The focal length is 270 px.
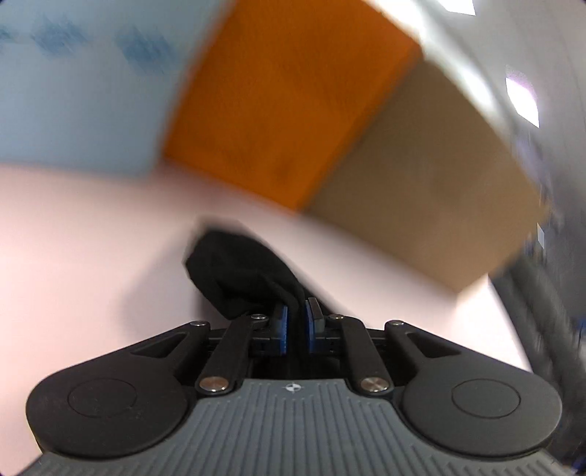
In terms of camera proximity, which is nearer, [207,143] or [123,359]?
[123,359]

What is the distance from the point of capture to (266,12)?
20.8 cm

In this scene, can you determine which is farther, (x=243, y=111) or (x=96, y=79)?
(x=243, y=111)

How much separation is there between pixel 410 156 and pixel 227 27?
0.269m

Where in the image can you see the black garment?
(238,271)

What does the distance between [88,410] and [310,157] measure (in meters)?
0.328

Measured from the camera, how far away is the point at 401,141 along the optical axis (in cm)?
31.1

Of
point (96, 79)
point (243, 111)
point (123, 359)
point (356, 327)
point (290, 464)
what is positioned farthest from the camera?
point (243, 111)

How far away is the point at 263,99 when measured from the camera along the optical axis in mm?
278

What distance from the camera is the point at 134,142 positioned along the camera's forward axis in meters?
0.245

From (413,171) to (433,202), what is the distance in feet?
0.209

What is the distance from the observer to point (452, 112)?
0.280m

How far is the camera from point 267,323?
0.111 meters

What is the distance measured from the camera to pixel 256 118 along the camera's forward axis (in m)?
0.293

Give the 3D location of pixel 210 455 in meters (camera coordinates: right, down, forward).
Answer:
(-0.016, 0.040, 0.038)

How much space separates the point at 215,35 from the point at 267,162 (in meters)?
0.169

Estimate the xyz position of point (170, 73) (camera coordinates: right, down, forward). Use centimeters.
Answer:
(-11.5, -15.9, 20.5)

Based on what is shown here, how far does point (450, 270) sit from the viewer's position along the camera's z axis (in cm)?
45.2
